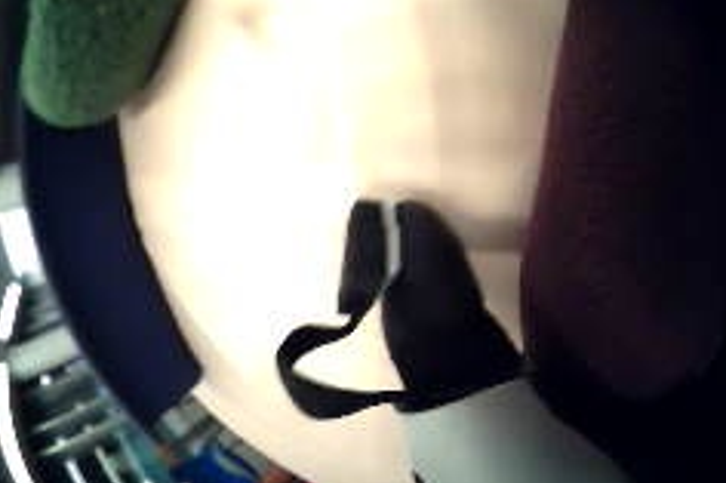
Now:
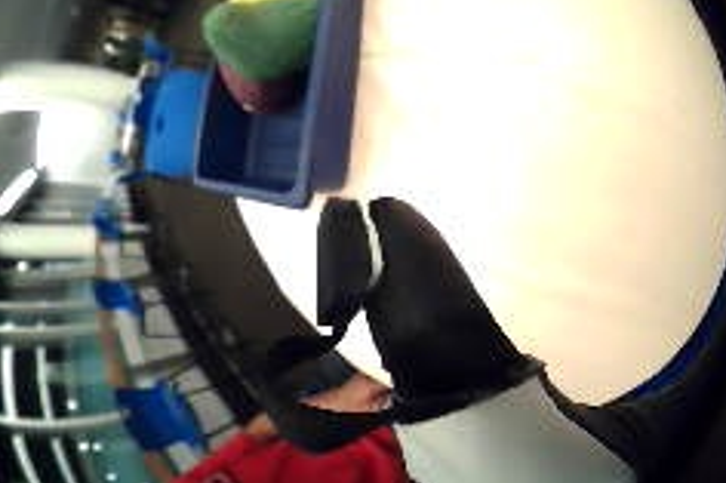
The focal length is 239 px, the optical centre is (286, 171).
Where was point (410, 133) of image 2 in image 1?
[223, 343]
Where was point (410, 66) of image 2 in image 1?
[186, 259]
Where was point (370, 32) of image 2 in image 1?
[139, 197]
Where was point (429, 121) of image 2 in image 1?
[233, 337]
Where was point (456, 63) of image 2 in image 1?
[231, 265]
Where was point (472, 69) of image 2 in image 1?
[254, 280]
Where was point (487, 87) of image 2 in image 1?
[286, 313]
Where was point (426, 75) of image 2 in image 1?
[205, 277]
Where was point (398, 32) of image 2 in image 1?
[158, 201]
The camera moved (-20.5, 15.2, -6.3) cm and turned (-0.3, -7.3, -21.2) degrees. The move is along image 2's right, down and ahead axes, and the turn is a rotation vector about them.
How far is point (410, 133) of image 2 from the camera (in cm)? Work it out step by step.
Same point in image 1: (223, 343)
Lens distortion: too large to triangulate
Estimated depth ≈ 23.1 cm
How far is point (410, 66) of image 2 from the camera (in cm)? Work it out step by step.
Same point in image 1: (186, 259)
Lens distortion: too large to triangulate
Estimated depth ≈ 23.0 cm
